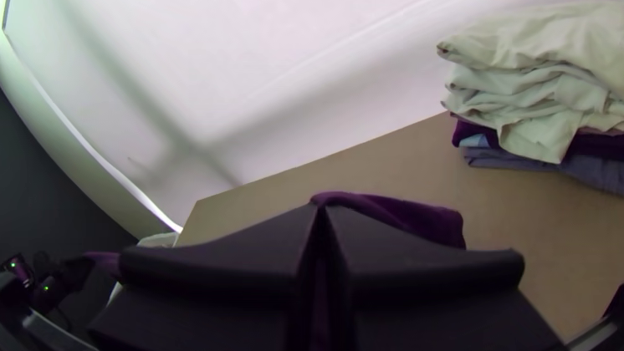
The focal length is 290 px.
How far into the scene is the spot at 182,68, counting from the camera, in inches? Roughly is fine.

About 26in from the camera.

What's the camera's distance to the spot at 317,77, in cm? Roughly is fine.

Depth: 64cm.

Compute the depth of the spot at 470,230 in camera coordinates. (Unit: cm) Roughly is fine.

I'd say 35cm.

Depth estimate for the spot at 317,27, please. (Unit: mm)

The camera is 547mm from the spot at 317,27.

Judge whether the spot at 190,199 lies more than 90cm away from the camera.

yes

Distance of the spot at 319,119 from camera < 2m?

yes

